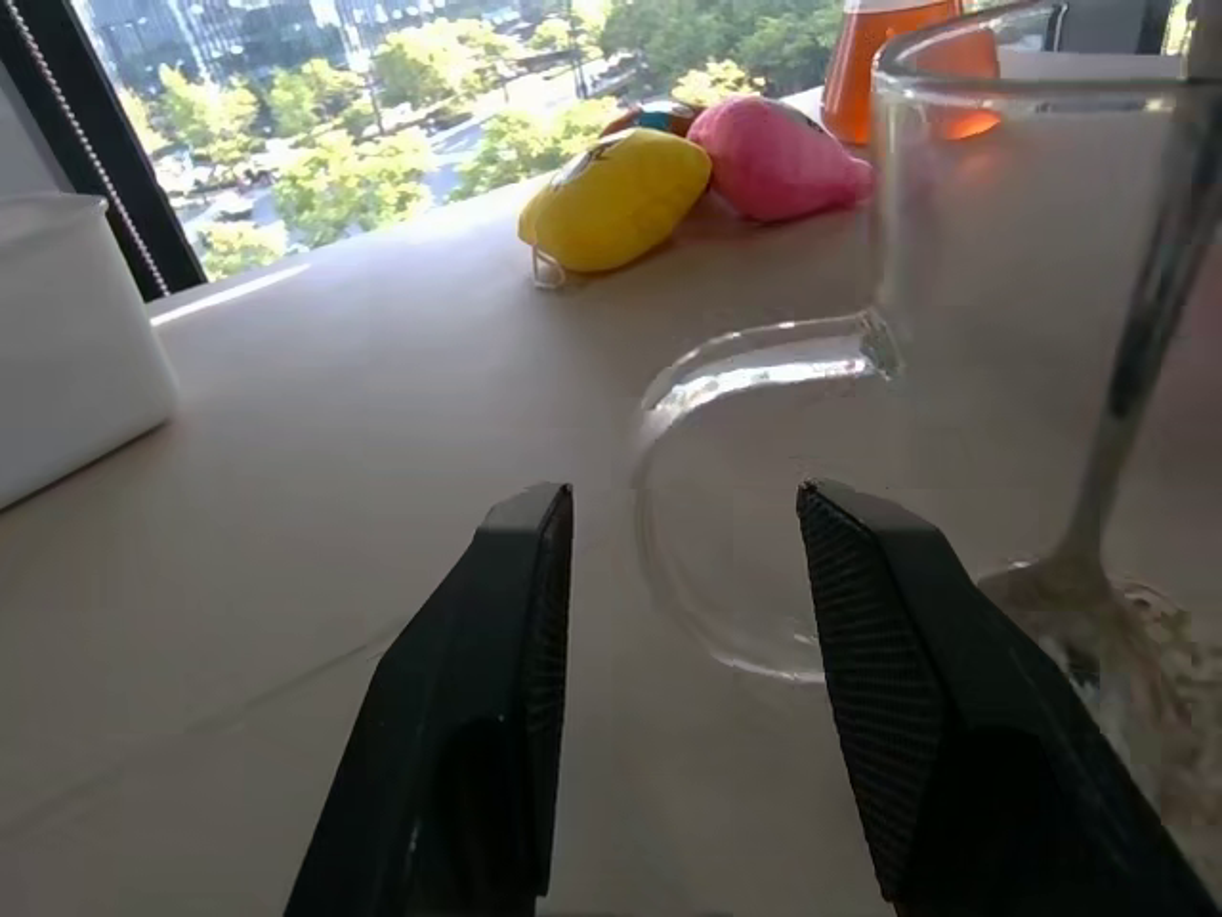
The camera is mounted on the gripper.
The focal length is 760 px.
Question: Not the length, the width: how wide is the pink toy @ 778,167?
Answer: 5.3 cm

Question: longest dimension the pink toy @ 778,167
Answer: 7.9 cm

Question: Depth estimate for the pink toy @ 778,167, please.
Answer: 35.1 cm

